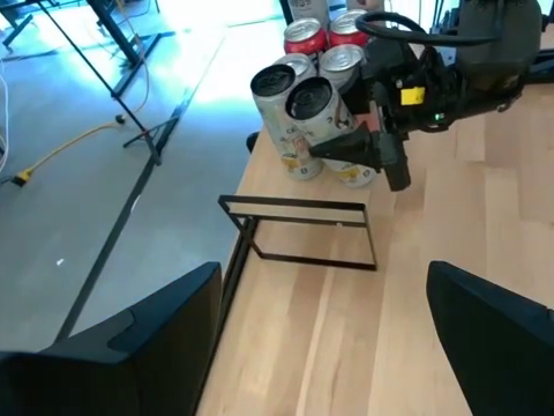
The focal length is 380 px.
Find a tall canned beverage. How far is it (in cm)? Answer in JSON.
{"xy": [274, 81], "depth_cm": 42.9}
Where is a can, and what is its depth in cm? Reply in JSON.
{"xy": [345, 35], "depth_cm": 49.9}
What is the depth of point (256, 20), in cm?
283.1
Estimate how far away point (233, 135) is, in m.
2.170
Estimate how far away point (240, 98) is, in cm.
234.7
